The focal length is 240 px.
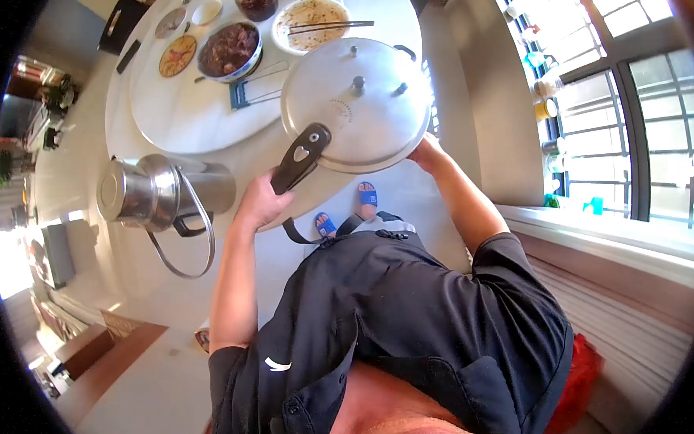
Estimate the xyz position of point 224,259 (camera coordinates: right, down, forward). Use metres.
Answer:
(-0.208, 0.075, 0.363)

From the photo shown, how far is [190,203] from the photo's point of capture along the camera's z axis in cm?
38.8

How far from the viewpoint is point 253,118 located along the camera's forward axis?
57.2cm

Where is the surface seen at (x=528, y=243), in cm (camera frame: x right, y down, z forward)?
(70.2, 11.9, 73.4)

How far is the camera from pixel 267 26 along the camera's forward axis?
0.519 m

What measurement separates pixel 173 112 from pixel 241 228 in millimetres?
547

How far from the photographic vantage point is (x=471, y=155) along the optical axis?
146.8 cm

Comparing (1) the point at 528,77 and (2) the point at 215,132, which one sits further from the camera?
(1) the point at 528,77

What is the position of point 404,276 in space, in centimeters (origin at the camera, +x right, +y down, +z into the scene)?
(7.0, 7.4, 28.2)

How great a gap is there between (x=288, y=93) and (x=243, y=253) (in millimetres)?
296

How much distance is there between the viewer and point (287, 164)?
1.327 ft

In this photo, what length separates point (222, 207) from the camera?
0.578m

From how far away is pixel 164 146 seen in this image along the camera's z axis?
0.587 m

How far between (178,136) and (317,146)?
0.525 metres

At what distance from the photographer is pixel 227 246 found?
1.201 ft

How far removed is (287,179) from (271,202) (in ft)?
0.170

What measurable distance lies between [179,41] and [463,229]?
3.301ft

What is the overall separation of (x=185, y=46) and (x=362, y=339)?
918mm

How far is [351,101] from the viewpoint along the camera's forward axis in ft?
1.245

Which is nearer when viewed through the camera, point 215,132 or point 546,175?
point 215,132
